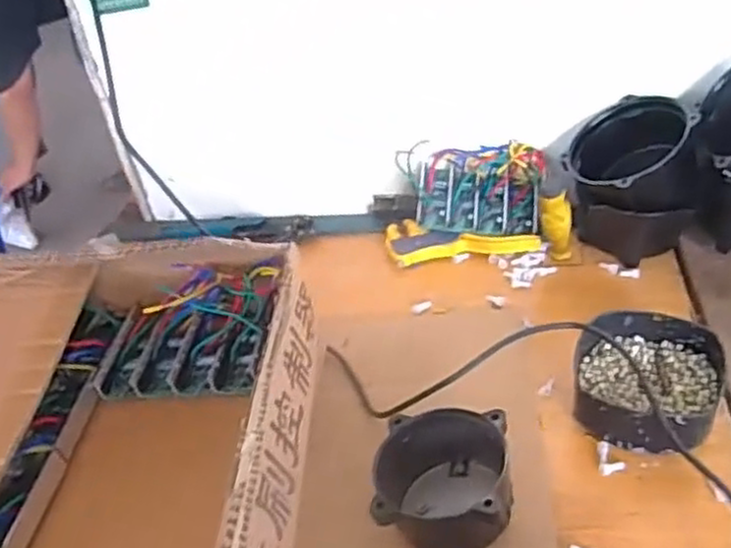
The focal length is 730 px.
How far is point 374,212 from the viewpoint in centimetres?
89.7

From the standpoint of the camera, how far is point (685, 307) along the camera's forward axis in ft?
2.284

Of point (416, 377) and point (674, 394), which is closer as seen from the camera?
point (674, 394)

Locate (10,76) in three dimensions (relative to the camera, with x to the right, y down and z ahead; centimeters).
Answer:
(-104.8, -58.4, 232.7)

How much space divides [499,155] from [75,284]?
461 millimetres

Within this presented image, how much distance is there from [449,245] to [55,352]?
41.4cm

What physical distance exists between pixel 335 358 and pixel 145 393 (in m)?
0.172

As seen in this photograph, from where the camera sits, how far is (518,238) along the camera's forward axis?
809 millimetres

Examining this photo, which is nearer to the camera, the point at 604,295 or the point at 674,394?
the point at 674,394

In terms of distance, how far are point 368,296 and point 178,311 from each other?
0.199 metres

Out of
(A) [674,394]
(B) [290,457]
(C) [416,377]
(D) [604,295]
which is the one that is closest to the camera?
(B) [290,457]

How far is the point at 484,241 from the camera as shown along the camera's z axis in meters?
0.810

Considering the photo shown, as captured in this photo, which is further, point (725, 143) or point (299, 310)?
point (725, 143)

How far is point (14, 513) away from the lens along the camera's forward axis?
526 mm

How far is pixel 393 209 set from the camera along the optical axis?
883mm

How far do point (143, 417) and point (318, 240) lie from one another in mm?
341

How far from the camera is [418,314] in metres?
0.746

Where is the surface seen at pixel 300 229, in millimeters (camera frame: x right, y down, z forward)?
(-76, -52, 890)

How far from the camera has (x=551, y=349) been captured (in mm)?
676

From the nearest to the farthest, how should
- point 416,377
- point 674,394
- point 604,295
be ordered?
point 674,394 < point 416,377 < point 604,295

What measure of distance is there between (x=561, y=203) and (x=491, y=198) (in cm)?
11.4

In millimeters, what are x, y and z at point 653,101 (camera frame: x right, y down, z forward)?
(304, -181, 750)

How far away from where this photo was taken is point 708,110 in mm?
716
